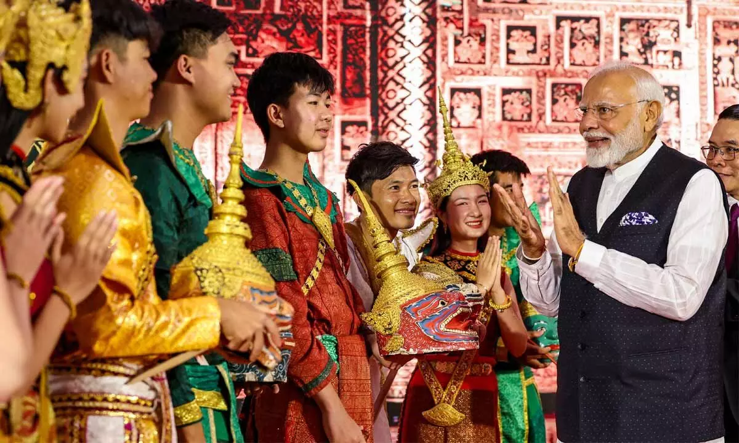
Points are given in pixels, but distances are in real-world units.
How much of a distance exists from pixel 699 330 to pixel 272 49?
3583mm

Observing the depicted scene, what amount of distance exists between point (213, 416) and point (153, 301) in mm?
603

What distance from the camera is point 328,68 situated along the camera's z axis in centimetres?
574

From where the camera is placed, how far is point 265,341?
5.84 ft

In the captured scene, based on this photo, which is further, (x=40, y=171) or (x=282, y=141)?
(x=282, y=141)

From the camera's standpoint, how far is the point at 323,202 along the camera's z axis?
2.91 meters

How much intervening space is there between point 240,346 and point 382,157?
1.95m

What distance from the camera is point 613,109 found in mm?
3172

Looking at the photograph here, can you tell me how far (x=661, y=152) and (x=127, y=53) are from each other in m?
2.00

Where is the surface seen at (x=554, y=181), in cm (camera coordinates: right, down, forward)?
(62, -13, 294)

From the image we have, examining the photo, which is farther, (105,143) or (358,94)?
(358,94)

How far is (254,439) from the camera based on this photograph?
275cm

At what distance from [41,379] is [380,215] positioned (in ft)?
6.97

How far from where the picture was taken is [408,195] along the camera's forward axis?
3559 millimetres

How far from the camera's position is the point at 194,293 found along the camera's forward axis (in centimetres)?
174

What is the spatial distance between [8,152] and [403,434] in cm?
243

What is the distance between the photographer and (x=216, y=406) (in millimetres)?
2172

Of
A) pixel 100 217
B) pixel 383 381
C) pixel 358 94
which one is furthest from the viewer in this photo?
pixel 358 94

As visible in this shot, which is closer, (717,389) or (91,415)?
(91,415)

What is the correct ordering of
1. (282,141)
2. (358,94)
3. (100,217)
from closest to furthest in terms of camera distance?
(100,217)
(282,141)
(358,94)

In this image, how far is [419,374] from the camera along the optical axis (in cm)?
361

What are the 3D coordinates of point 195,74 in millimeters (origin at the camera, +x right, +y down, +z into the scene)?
(-447, -377, 2256)

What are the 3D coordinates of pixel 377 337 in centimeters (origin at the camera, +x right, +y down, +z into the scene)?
(2, 36, 269)
